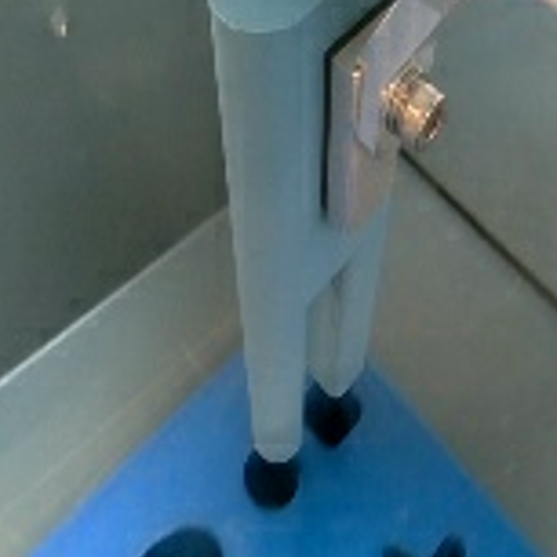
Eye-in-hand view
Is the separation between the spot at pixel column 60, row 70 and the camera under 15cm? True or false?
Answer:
False.
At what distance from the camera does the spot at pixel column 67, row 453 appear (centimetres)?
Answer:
28.8cm.
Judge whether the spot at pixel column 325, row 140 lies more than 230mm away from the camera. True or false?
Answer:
False.
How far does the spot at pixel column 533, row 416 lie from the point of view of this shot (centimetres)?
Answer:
29.4cm.
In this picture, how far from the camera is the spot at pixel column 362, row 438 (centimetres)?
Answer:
23.7cm.
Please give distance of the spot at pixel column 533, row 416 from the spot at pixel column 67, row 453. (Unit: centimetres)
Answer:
24.0cm.
